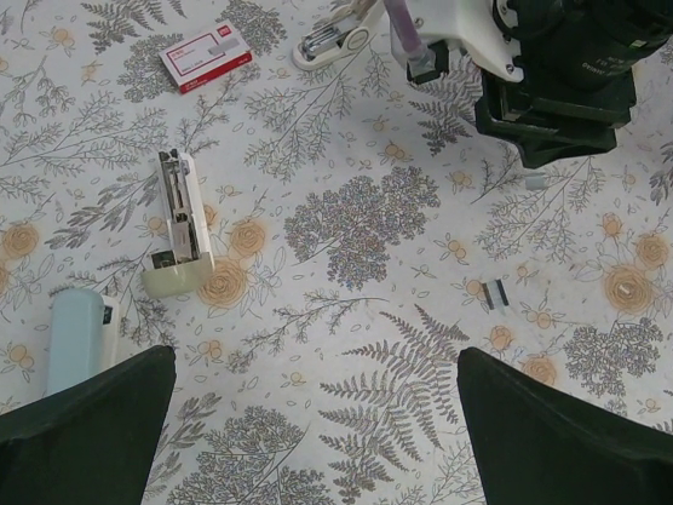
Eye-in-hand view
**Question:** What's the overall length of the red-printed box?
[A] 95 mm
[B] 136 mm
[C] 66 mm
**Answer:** C

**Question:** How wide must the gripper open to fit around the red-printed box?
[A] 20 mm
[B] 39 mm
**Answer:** B

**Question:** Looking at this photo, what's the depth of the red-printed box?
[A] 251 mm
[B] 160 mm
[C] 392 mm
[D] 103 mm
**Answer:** C

